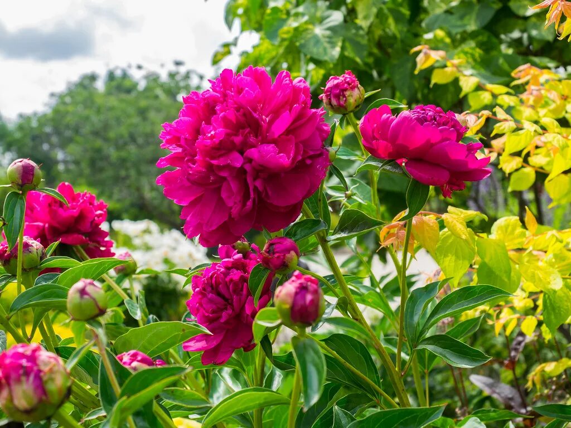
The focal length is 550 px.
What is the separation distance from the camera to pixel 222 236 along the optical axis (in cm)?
45

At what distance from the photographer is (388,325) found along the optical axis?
1258 mm

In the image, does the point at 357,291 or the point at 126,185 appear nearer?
the point at 357,291

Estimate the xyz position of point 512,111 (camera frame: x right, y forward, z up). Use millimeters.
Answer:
(410, 1002, 186)

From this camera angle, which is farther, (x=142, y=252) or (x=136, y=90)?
(x=136, y=90)

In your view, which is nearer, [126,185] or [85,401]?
[85,401]

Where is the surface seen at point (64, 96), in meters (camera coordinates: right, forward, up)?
(-4.35, 10.89, 2.32)

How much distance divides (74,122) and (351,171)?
9.54 m

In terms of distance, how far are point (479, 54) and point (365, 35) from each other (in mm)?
285

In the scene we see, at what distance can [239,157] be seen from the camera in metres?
0.42

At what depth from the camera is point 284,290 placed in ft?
1.09

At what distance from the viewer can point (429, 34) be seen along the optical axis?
4.50 feet

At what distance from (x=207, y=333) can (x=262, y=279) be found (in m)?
0.06

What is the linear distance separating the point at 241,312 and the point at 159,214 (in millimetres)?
8783

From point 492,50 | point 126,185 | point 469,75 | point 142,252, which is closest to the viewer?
point 469,75

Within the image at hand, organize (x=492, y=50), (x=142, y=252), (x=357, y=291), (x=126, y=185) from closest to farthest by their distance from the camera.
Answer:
(x=357, y=291) → (x=492, y=50) → (x=142, y=252) → (x=126, y=185)

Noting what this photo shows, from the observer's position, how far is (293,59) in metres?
1.49

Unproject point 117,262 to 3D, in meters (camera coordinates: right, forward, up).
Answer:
(-0.16, 0.52, -0.04)

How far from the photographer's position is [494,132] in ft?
2.61

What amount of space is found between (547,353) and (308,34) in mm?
1165

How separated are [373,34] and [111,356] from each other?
1355mm

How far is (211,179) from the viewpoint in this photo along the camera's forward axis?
43 centimetres

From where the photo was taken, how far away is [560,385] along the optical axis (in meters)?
1.05
